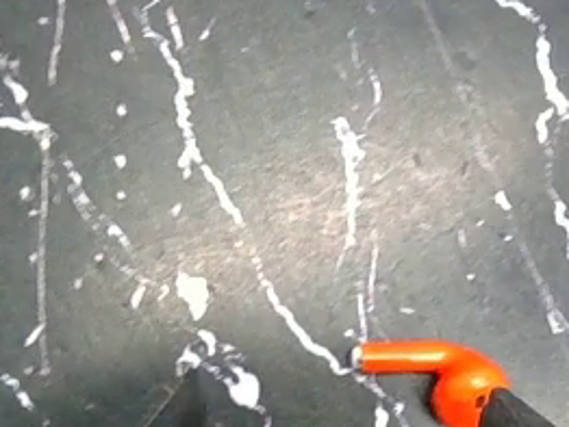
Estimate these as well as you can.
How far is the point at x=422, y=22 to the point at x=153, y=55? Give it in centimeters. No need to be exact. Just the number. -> 6
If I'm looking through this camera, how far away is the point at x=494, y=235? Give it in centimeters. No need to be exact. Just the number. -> 18
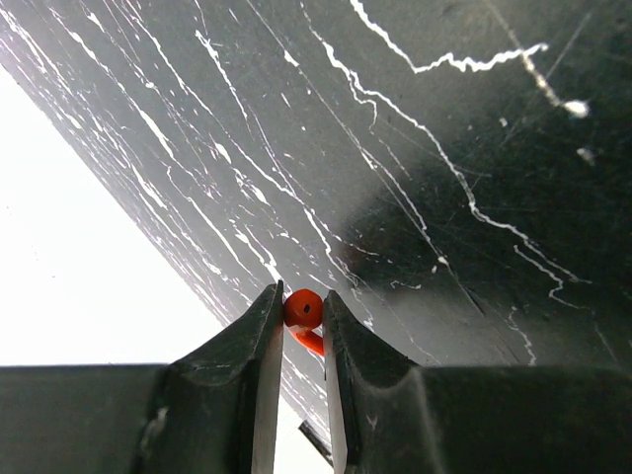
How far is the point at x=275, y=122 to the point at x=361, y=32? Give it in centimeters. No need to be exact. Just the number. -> 4
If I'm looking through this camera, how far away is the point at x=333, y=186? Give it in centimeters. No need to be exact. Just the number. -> 11
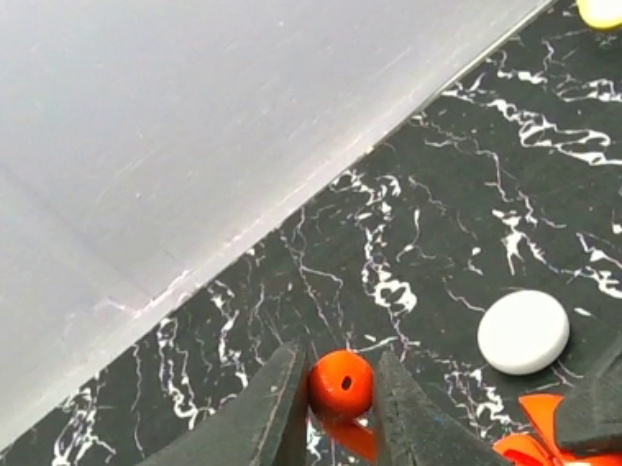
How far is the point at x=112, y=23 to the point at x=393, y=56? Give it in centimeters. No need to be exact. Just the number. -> 24
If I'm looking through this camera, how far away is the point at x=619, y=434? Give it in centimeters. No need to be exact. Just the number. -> 15
